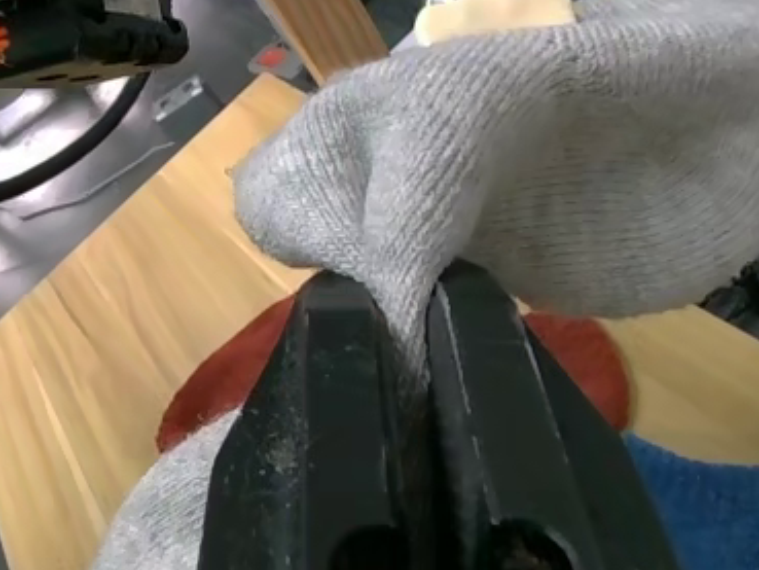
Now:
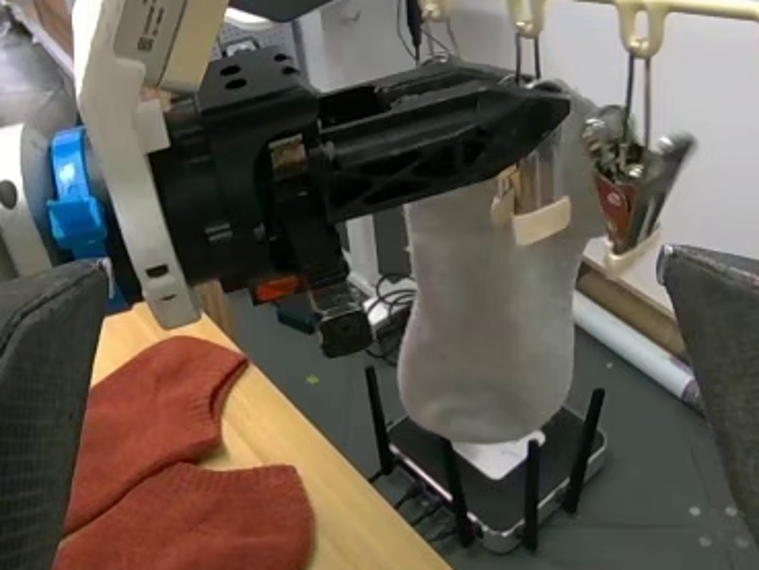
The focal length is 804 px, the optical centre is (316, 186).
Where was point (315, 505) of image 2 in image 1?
[617, 337]
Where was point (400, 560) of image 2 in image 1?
[754, 382]
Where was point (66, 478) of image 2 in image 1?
on the gripper
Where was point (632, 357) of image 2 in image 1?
out of view
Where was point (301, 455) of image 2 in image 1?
hidden
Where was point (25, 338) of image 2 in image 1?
on the gripper
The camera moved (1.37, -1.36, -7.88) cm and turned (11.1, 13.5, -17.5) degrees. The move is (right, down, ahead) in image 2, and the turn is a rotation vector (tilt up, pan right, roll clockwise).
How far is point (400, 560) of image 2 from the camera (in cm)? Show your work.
Match in image 1: (754, 382)
Lens distortion: small
Without the rotation = (754, 382) rotated by (-11.1, -13.5, 17.5) degrees = (460, 628)
Parallax in y = 628 - 560 = 68 px
Pixels from centre = 628 - 186 = 442 px
Depth = (focal length * move down - pixels from centre * move ahead) / parallax = (804 * (-1.36) - 442 * (-7.88)) / 68 = (-1093.44 - (-3482.96)) / 68 = 2389.52 / 68 = 35.1 cm
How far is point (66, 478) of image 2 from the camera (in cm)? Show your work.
Match in image 1: it moves with the camera, so can't triangulate
Depth: about 8.7 cm
